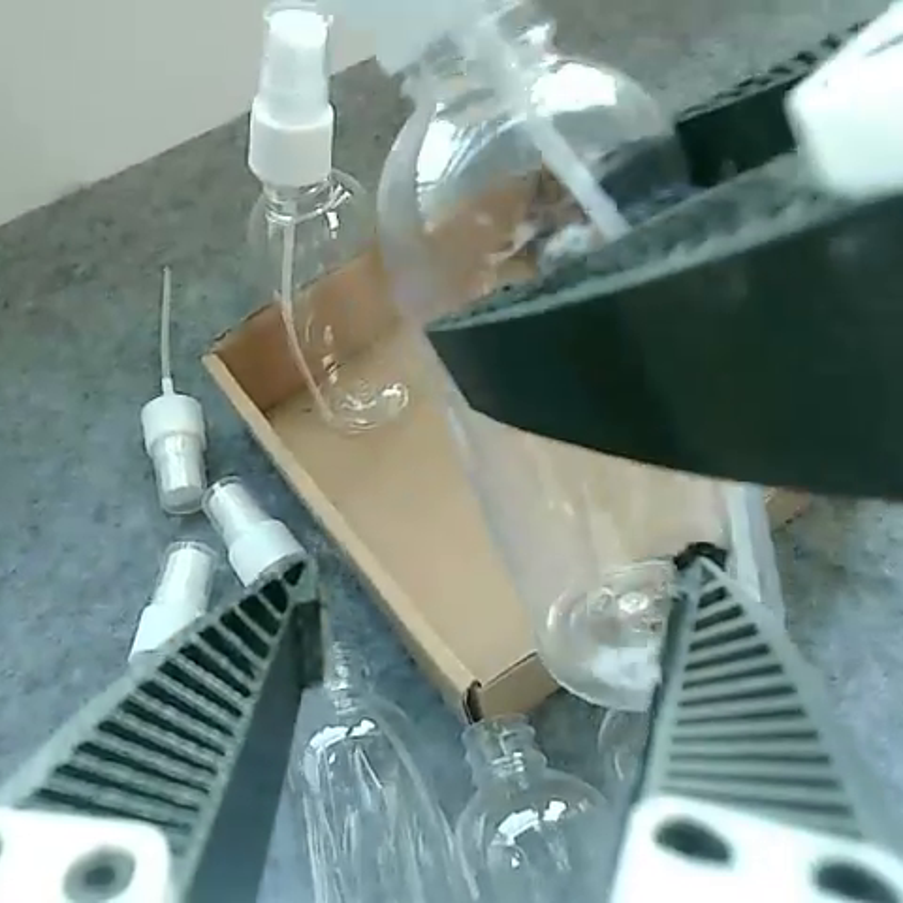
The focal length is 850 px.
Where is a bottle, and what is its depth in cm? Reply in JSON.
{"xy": [531, 836], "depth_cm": 22.3}
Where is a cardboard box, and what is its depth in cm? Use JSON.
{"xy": [386, 490], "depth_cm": 29.3}
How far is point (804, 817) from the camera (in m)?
0.075
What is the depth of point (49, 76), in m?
0.397
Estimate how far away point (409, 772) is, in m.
0.238
